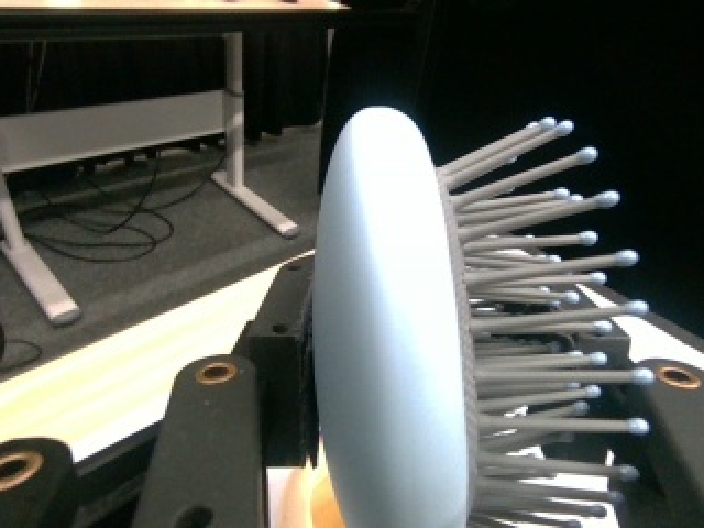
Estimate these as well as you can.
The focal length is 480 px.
(1) Of the spot at <111, 139> and the spot at <60, 364>, which lies nearer to the camera?
[A] the spot at <60, 364>
[B] the spot at <111, 139>
Solution: A
(2) From this vantage point, how far off is the spot at <282, 97>?
[A] 4.45 m
[B] 2.23 m
Solution: B
(3) The spot at <111, 139> is how far from the spot at <174, 137>?
[A] 0.68 m
[B] 0.21 m
[C] 0.38 m
[D] 0.11 m
Solution: B
